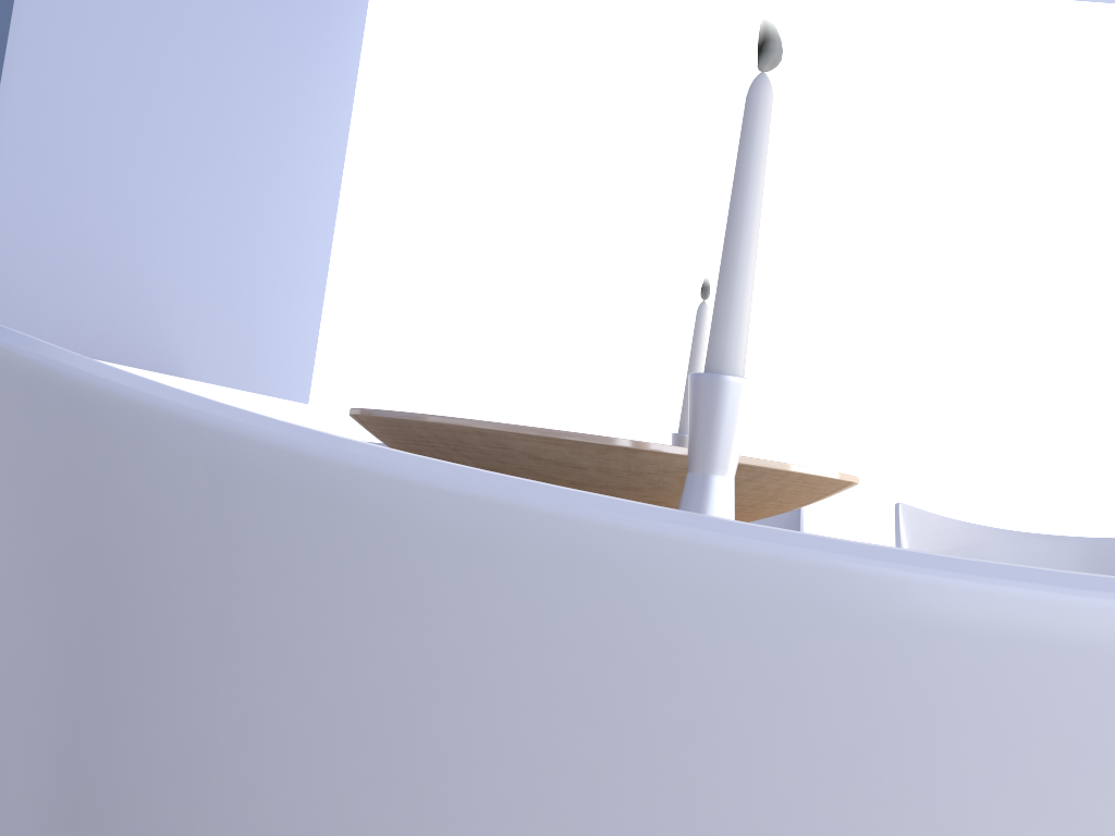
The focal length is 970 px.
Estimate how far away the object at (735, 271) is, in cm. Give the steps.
Endpoints: (760, 28), (712, 516)
Actual span ≈ 29.5 cm
Span in pixels = √((760 − 712)² + (516 − 28)²) = 490 px
Depth = focal length × actual span ÷ span in pixels = 970 × 29.5 ÷ 490 = 58.4 cm
